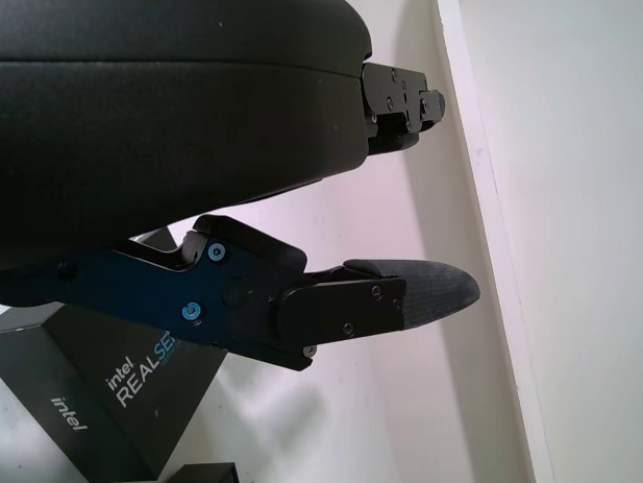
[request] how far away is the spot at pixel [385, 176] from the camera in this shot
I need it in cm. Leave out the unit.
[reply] 53.7
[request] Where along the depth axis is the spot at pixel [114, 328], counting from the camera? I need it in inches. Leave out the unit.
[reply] 6.2
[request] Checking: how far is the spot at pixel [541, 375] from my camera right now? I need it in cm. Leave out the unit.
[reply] 49.3
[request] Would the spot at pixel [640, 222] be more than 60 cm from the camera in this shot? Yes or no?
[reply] no
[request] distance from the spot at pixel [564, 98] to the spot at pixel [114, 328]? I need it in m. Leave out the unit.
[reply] 0.505
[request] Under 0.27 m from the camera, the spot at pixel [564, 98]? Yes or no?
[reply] no
